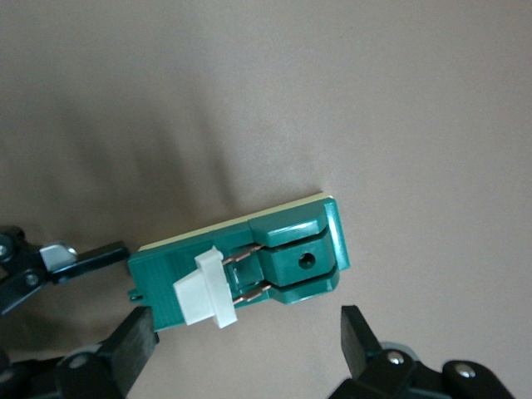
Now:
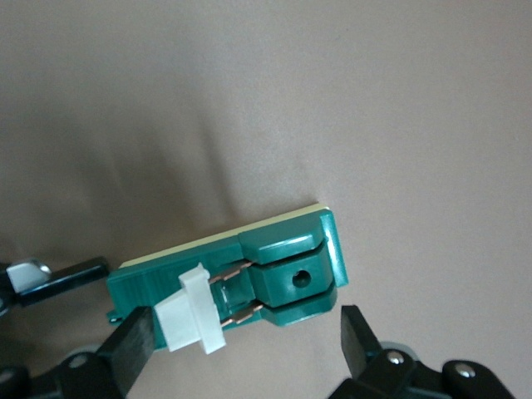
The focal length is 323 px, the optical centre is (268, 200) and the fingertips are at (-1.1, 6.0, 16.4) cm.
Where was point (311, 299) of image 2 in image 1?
[316, 280]
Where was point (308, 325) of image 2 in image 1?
[312, 306]
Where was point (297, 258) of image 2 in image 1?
[302, 242]
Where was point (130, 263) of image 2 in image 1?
[149, 247]
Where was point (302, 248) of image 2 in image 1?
[307, 232]
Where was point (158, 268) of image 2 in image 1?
[175, 250]
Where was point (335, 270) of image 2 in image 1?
[337, 254]
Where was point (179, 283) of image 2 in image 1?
[195, 263]
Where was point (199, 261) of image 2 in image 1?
[213, 244]
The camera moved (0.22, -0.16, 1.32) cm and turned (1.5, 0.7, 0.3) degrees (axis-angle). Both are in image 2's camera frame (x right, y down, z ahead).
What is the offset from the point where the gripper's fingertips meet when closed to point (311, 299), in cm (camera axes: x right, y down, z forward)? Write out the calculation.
In image 1: (316, 280)
Lens distortion: small, but the shift is too small to rely on once the turn is undone
Depth ≈ 15.2 cm
Right of the camera = (x - centre x) × depth / focal length = (311 - 268) × 15.2 / 323 = 2.0 cm
Down from the camera = (y - centre y) × depth / focal length = (299 - 200) × 15.2 / 323 = 4.7 cm
Offset = (right, down, depth) - fingertips = (2.0, 4.7, 15.2) - (-1.1, 6.0, 16.4) = (3.1, -1.3, -1.2) cm
Between the fingers? maybe
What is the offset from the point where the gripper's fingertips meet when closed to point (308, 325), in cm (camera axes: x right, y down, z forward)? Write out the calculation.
In image 1: (312, 306)
Lens distortion: small
Without the rotation = (312, 306) rotated by (-1.5, -0.7, -0.3) degrees = (309, 315)
Parallax in y = 315 - 325 = -10 px
Pixels from centre = 315 - 200 = 115 px
Depth = (focal length × move down - pixels from centre × move ahead) / parallax = (323 × (-0.16) - 115 × 1.32) / (-10) = (-51.68 - 151.8) / (-10) = -203.48 / (-10) = 20.3 cm
Right of the camera = (x - centre x) × depth / focal length = (308 - 268) × 20.3 / 323 = 2.5 cm
Down from the camera = (y - centre y) × depth / focal length = (325 - 200) × 20.3 / 323 = 7.9 cm
Offset = (right, down, depth) - fingertips = (2.5, 7.9, 20.3) - (-1.1, 6.0, 16.4) = (3.6, 1.9, 3.9) cm
Between the fingers? no
